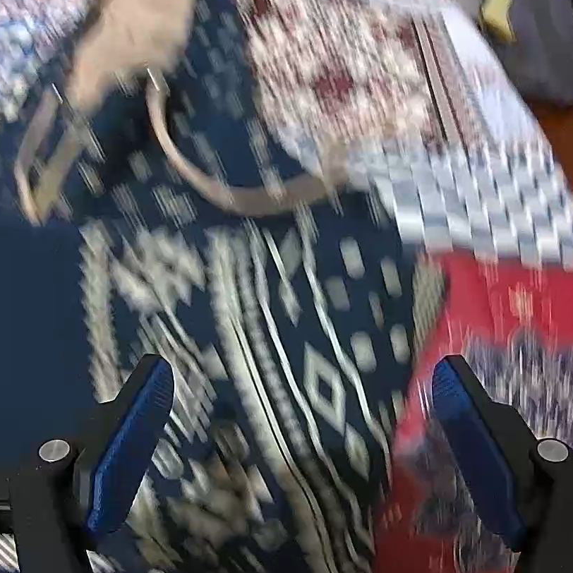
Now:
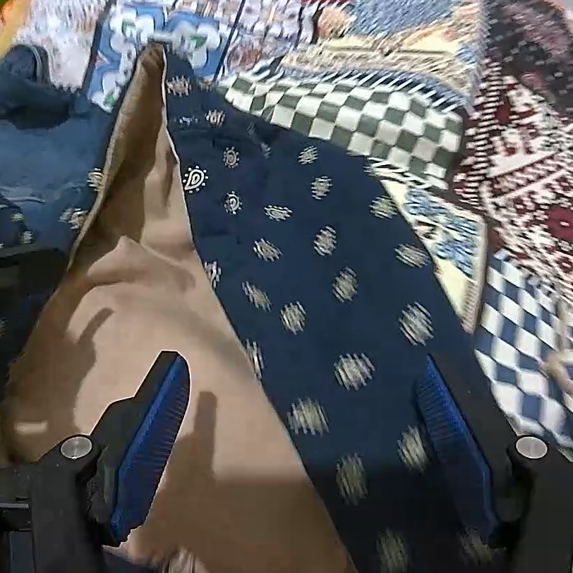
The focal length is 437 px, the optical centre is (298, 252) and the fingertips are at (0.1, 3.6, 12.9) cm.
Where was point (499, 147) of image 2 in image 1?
[264, 41]
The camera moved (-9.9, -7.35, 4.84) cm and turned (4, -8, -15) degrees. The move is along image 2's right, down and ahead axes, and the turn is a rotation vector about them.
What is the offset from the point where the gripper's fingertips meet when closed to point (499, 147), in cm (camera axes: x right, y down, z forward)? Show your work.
In image 1: (264, 41)
Lens distortion: too large to triangulate
Depth ~ 31.2 cm
Right of the camera ~ 16.0 cm
Down from the camera ~ -8.3 cm
Offset = (right, down, depth) - fingertips = (16.0, -8.3, 31.2) - (0.1, 3.6, 12.9) = (15.9, -11.9, 18.3) cm
If I closed now, would that point be between the fingertips? no
